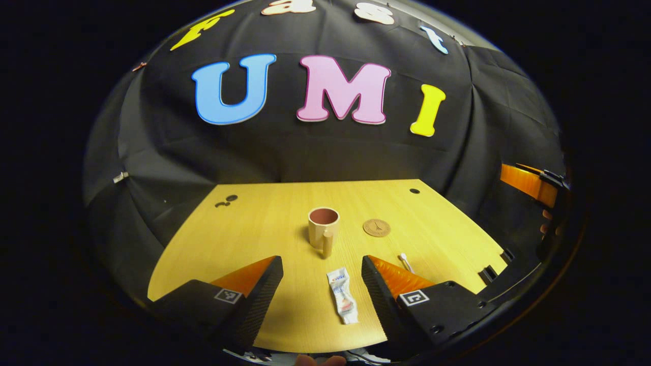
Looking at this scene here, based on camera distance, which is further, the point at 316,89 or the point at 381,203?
the point at 381,203

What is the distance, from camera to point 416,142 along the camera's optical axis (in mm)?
668

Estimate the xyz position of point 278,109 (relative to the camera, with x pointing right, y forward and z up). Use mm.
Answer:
(-161, 496, 305)

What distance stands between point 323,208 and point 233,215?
0.32m

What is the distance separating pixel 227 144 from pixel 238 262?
48.3 centimetres

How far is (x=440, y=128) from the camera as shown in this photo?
626mm

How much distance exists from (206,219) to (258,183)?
1.001ft

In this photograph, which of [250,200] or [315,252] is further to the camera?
[250,200]

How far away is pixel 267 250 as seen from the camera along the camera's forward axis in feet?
1.22

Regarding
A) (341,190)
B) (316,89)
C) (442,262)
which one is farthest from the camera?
(341,190)

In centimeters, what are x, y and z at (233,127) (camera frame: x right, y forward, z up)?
(-33.6, 49.6, 24.6)

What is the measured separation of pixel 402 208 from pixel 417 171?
13.62 inches

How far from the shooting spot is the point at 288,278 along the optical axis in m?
0.30

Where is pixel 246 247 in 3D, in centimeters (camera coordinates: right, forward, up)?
(-20.8, 37.0, -18.6)

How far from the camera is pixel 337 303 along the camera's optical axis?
233 millimetres

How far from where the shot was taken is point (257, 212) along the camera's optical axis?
0.52 meters

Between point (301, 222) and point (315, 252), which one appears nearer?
point (315, 252)

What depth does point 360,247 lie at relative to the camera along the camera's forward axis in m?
0.40

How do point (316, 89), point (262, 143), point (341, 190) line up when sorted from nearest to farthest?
point (316, 89) < point (262, 143) < point (341, 190)

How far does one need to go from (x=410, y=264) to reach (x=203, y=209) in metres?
0.71

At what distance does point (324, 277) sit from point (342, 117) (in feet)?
1.90

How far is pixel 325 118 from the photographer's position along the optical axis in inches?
21.50

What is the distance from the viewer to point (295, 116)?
52.5cm
